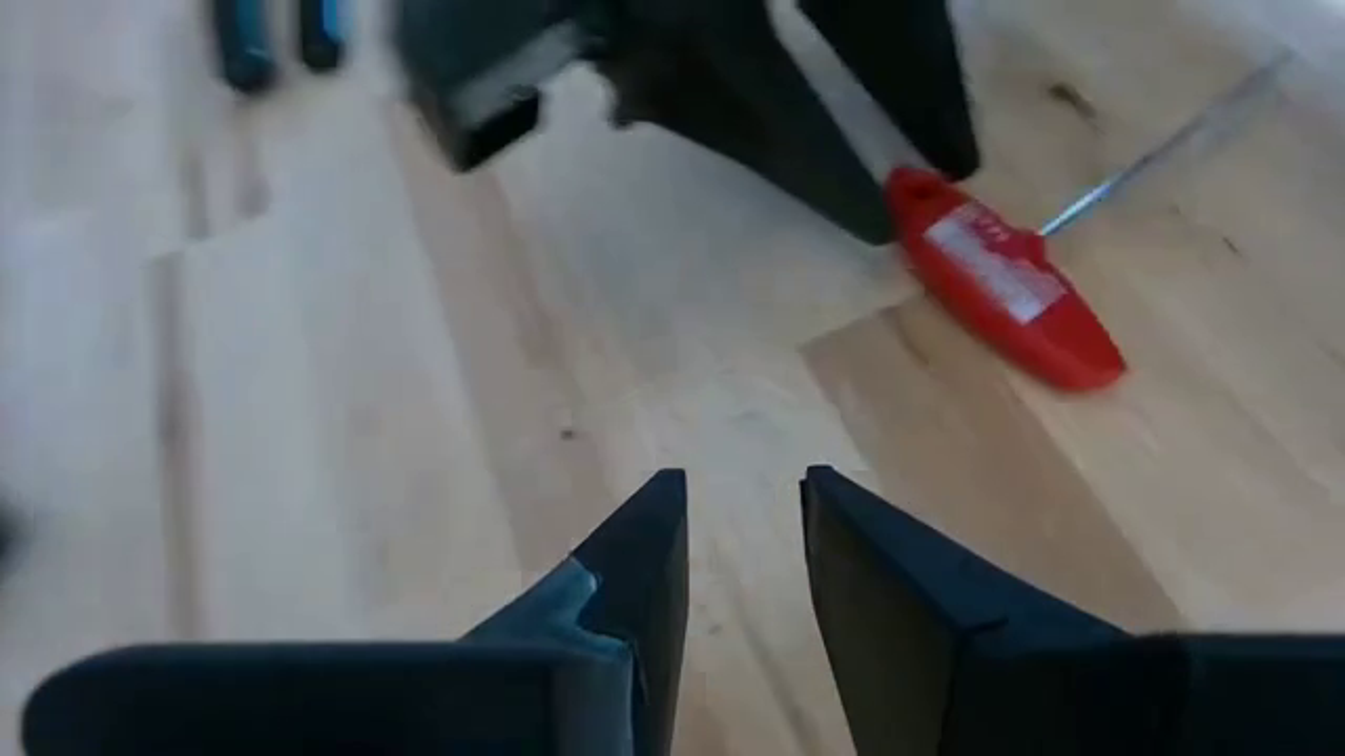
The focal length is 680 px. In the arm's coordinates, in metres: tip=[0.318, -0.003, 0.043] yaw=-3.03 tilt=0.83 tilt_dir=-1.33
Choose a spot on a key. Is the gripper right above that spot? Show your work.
Key: pixel (1005, 278)
Going straight down, the gripper lands at: (762, 565)
Error right in the image ≈ 0.064 m
Error up in the image ≈ 0.066 m
Image right, in the arm's axes = (cos(yaw), sin(yaw)) = (cos(-3.03), sin(-3.03)) = (-0.994, -0.111)
Image up, in the arm's axes = (-sin(yaw), cos(yaw)) = (0.111, -0.994)
Move = error right × image right + error up × image up = 0.064 × (-0.994, -0.111) + 0.066 × (0.111, -0.994) = (-0.056, -0.073) m
Target = tip + move = (0.318, -0.003) + (-0.056, -0.073) = (0.262, -0.076) m
Distance to move = √((-0.056)² + (-0.073)²) = 0.092 m
Lined up (within 0.02 m)? 0.092 ≥ 0.02, so no
